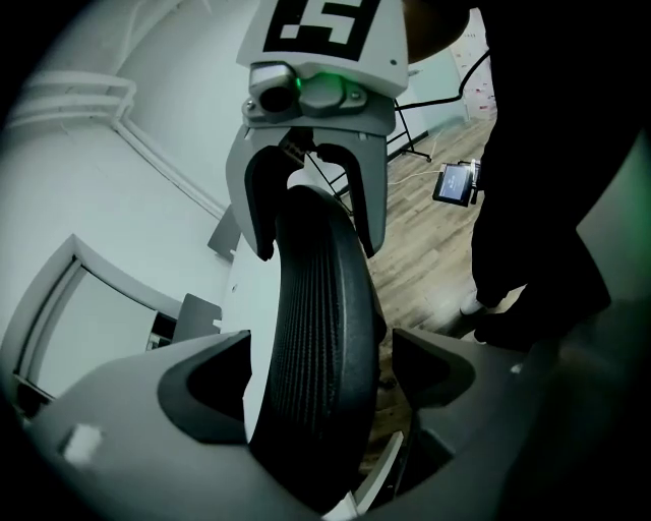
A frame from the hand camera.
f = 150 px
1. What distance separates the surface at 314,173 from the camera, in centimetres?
205.8
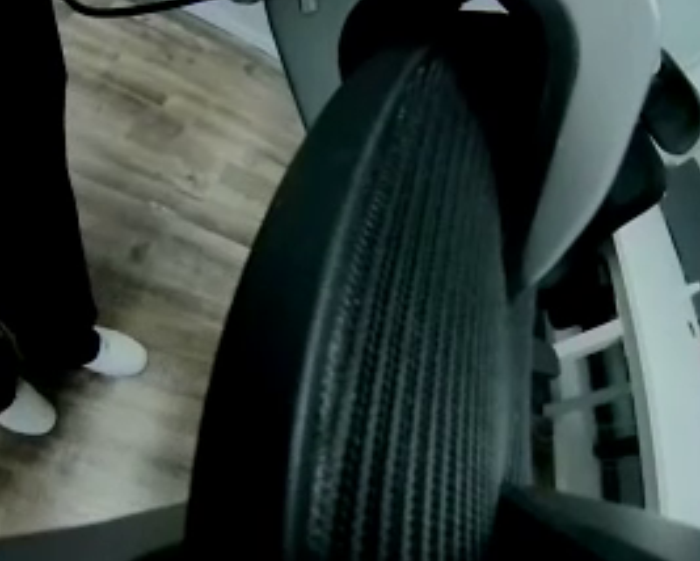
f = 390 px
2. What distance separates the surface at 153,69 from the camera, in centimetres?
147.3
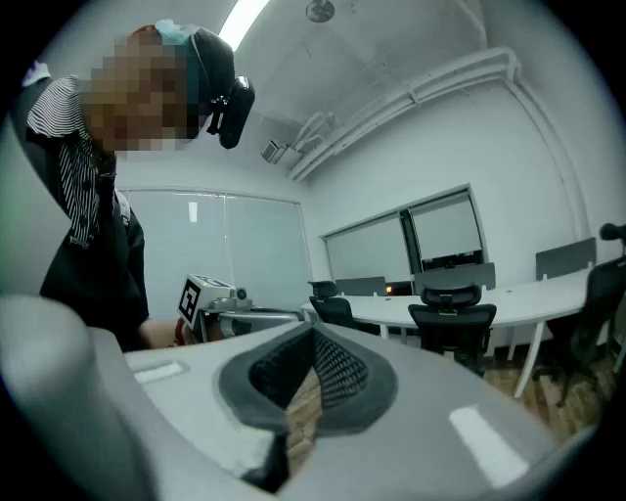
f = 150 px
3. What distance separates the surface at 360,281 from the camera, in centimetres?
205.0
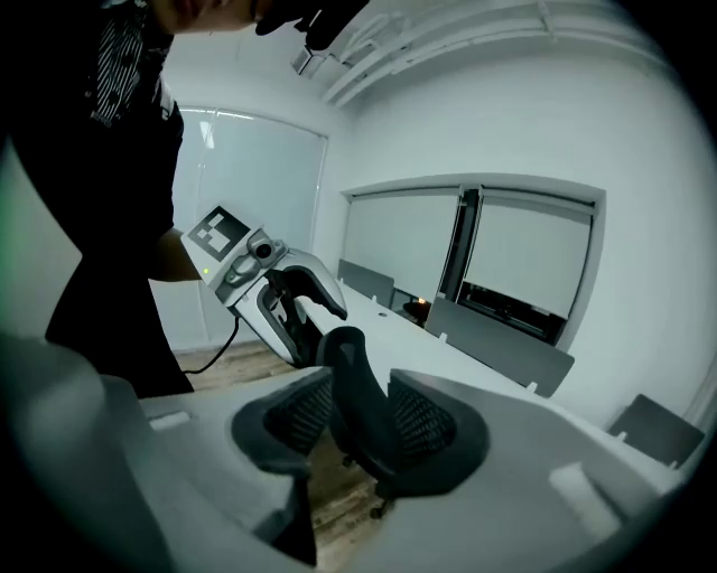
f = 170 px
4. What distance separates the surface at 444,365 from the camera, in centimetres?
78.1
